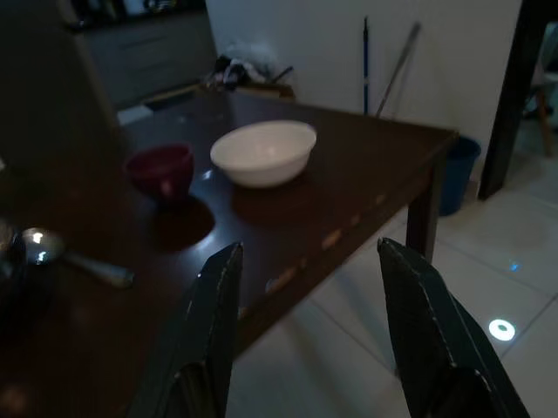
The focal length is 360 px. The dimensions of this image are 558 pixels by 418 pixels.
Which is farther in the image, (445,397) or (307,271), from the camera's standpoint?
(307,271)

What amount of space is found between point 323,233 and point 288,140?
20.4cm

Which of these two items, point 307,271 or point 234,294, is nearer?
point 234,294

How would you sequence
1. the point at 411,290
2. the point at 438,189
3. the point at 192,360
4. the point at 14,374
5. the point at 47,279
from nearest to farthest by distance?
1. the point at 192,360
2. the point at 411,290
3. the point at 14,374
4. the point at 47,279
5. the point at 438,189

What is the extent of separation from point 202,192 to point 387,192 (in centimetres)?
25.9

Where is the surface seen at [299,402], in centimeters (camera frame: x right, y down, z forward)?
(4.1, 49.0, 88.3)

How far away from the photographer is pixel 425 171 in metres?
0.514

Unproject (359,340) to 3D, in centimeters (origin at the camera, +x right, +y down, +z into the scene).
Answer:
(21.9, 38.8, 101.9)

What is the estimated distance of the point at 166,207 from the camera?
0.496 meters

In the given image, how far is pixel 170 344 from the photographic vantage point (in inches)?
2.70

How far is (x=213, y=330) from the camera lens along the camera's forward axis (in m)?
0.072

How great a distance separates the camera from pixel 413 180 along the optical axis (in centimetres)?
50.4

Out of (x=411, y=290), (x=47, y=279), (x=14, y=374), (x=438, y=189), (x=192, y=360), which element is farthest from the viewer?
(x=438, y=189)

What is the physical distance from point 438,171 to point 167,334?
55.1cm

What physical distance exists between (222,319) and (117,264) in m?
0.381

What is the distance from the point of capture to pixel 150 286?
37.5 centimetres

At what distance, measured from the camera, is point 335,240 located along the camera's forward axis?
40.2 cm

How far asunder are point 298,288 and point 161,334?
32.5 cm

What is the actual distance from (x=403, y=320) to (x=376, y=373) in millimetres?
961

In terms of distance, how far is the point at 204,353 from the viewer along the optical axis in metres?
0.066

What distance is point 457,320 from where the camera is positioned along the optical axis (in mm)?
73

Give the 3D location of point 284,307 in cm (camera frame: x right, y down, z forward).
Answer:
(0.2, 11.0, 38.4)

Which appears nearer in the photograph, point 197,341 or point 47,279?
point 197,341
